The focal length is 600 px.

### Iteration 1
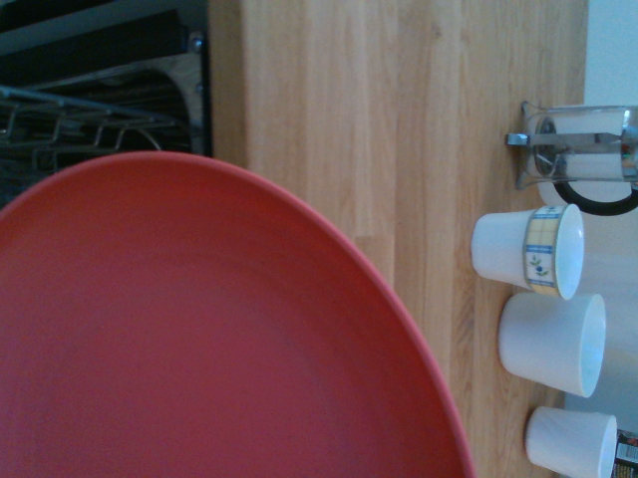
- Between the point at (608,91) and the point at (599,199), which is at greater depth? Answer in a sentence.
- That's the point at (608,91).
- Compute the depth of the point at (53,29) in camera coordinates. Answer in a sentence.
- It's about 449 mm away.
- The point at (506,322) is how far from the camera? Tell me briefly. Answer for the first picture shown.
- Close to 599 mm.

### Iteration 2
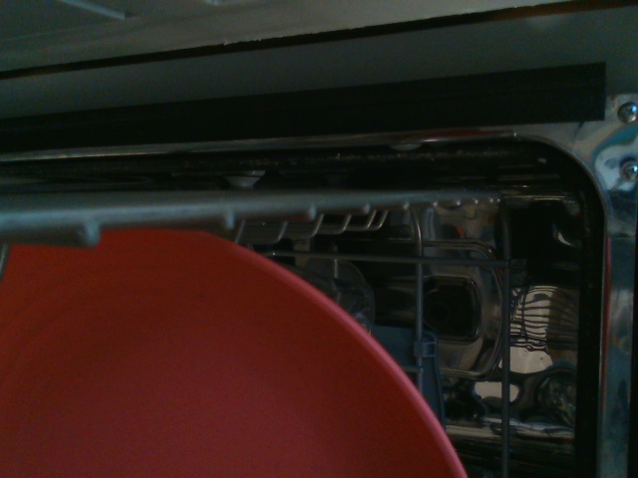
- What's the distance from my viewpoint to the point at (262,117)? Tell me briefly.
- About 352 mm from the camera.
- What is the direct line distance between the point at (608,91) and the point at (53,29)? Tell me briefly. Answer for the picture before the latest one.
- roughly 708 mm
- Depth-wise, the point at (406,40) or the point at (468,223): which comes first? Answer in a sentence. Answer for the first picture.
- It looks like the point at (406,40) is nearer.
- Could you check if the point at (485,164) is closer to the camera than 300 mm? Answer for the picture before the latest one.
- no
